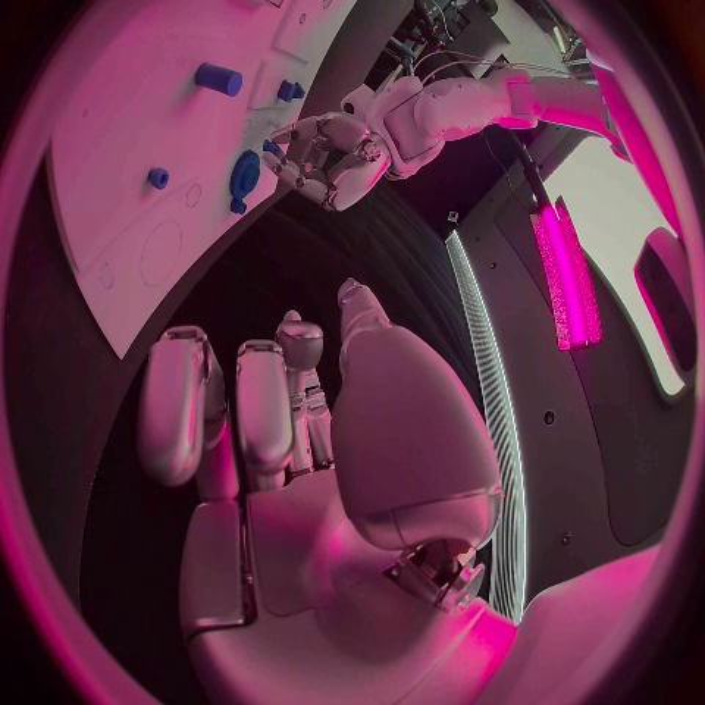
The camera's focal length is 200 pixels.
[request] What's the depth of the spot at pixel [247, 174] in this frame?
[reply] Maybe 21.5 centimeters.
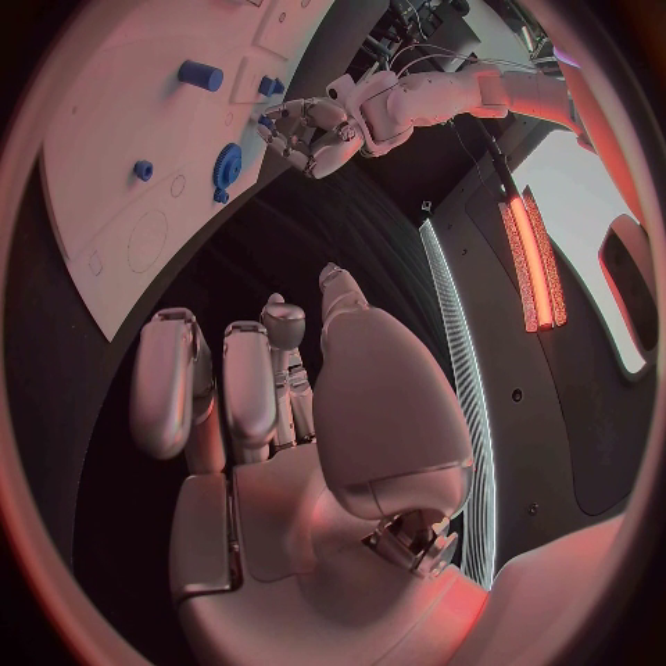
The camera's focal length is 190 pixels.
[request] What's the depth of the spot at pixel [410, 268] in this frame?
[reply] Maybe 187.1 centimeters.
